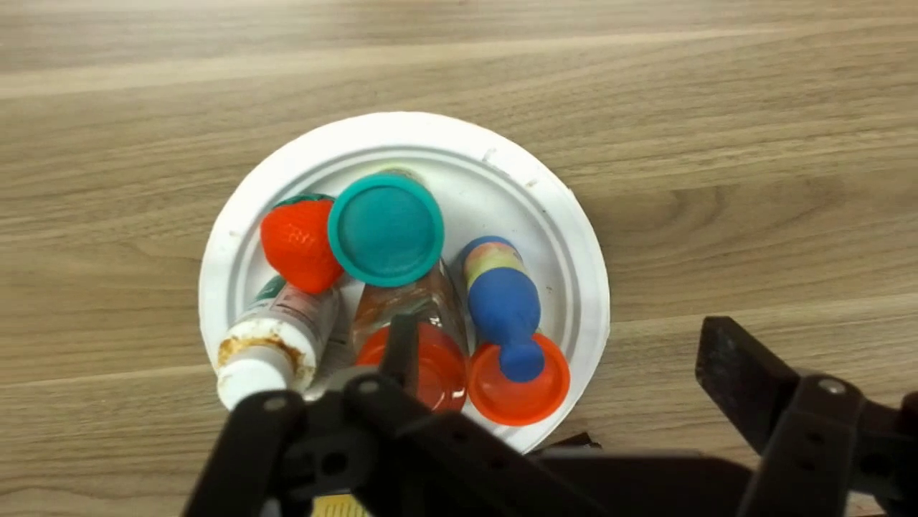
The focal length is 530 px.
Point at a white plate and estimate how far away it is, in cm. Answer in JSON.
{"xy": [502, 196], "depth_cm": 27.8}
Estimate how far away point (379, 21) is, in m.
0.253
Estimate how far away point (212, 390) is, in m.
0.311
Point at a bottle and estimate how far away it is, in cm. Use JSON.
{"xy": [272, 347], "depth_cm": 21.5}
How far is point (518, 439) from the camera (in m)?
0.312
